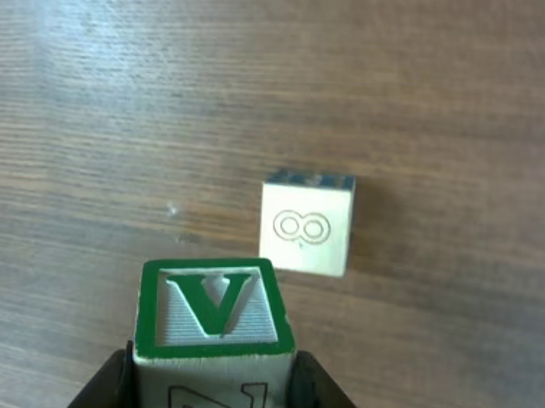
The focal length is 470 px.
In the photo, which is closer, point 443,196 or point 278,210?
point 278,210

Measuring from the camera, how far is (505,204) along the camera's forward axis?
17.7 centimetres

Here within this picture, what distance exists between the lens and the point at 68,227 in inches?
8.34

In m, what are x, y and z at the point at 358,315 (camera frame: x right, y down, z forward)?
(0.035, 0.046, 0.197)

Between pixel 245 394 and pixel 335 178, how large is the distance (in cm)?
10.5

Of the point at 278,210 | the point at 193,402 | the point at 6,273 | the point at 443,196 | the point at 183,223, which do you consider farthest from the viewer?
the point at 6,273

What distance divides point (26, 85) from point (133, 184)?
0.067 meters

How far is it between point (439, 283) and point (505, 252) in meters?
0.026

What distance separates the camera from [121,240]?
0.683 feet

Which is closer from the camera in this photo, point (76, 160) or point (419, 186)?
point (419, 186)

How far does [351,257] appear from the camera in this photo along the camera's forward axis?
191mm

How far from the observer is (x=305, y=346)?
0.671ft

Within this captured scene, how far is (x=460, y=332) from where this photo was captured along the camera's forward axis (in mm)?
191

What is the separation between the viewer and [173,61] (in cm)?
18.5

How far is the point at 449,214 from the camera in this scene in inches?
7.14

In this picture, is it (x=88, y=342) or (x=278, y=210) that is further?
(x=88, y=342)

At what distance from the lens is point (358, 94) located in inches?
6.94

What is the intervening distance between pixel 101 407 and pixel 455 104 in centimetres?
15.3

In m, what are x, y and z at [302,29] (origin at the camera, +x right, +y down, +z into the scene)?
(0.011, -0.064, 0.174)

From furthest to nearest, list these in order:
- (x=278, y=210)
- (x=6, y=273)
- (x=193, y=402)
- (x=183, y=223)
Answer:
(x=6, y=273), (x=183, y=223), (x=278, y=210), (x=193, y=402)

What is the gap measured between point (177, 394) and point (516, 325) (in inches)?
5.86

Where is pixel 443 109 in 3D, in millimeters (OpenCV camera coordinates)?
(60, -33, 173)
